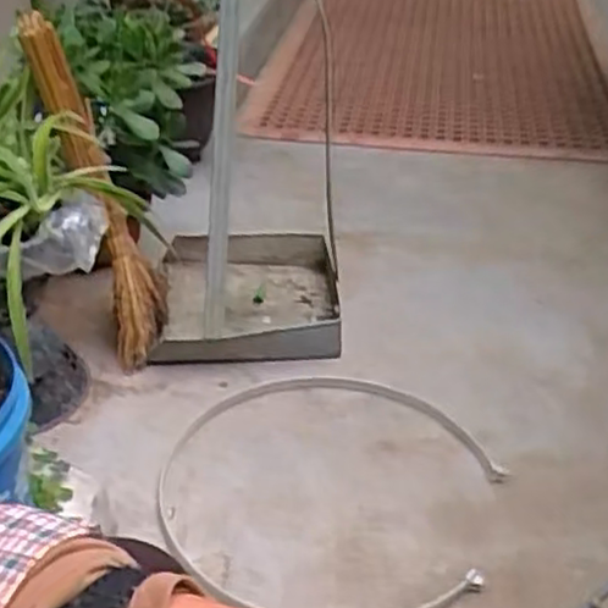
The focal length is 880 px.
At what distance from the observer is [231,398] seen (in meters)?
1.234

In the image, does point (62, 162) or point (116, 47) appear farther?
point (116, 47)

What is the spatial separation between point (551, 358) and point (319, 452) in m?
0.399

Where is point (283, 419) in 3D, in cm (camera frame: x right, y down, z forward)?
(-2.8, 15.7, 118.9)

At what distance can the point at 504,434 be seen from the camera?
1190mm

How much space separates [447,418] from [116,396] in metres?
0.463

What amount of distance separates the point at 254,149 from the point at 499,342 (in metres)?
0.902

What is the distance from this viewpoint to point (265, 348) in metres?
1.311

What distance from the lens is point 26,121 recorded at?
1076 millimetres

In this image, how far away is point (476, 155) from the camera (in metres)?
1.996

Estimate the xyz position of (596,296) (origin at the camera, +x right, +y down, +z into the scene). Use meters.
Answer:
(0.482, -0.013, 1.471)

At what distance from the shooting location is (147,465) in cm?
111.0

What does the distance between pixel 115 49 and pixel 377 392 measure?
656mm

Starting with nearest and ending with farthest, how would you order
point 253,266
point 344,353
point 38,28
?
point 38,28 < point 344,353 < point 253,266

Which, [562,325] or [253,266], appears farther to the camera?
[253,266]

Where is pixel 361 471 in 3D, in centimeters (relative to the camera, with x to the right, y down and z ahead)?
(7.5, 21.8, 114.2)

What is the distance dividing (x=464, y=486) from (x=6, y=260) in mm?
622

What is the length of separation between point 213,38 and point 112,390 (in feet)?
2.976

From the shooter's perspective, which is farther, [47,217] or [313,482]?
[313,482]

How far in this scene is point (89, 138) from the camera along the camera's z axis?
109.3cm

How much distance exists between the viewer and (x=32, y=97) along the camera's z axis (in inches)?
41.74

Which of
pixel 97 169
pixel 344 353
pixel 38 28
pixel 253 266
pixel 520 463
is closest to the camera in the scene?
pixel 38 28

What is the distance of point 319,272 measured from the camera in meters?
1.536
